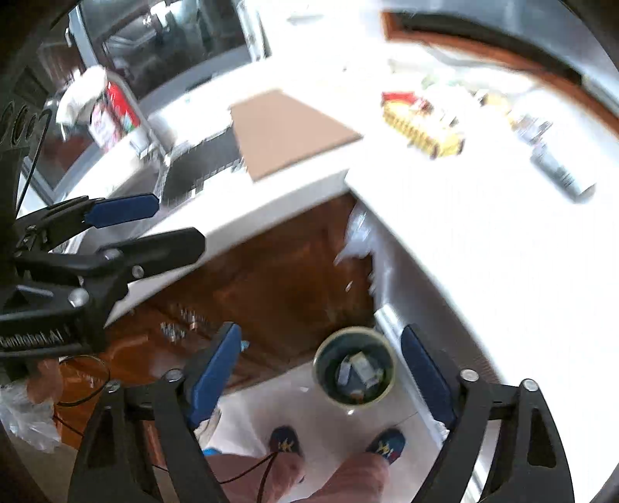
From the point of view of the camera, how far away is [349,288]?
0.62 metres

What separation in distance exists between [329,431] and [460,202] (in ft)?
3.10

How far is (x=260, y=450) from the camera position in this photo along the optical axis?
0.77m

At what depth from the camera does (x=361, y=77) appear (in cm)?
59.0

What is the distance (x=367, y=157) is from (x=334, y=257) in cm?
22.1

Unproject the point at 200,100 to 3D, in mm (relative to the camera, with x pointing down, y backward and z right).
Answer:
(-580, -640, -420)

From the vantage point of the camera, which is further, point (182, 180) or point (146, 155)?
point (146, 155)

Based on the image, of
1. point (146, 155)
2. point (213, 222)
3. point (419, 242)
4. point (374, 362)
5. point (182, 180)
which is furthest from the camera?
point (374, 362)

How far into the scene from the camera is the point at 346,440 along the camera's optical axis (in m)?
0.75

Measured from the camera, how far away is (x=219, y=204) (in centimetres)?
32.6

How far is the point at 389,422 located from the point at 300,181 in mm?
926

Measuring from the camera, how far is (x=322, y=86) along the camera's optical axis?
1.899ft

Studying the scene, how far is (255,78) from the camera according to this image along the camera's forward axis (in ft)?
2.15

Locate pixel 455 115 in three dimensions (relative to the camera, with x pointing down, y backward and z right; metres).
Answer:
(-0.288, -0.348, 0.276)

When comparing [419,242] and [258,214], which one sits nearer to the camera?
[419,242]

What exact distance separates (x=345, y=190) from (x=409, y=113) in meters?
0.19

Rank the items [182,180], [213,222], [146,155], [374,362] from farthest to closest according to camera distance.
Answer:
1. [374,362]
2. [146,155]
3. [182,180]
4. [213,222]

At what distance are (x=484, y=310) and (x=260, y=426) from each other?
3.414 feet

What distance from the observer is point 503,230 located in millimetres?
210

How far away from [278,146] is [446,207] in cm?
28.0

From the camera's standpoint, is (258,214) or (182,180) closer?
(258,214)

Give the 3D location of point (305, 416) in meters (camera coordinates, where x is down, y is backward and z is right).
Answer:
(0.651, -0.840, -0.043)

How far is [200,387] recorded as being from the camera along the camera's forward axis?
6.5 cm
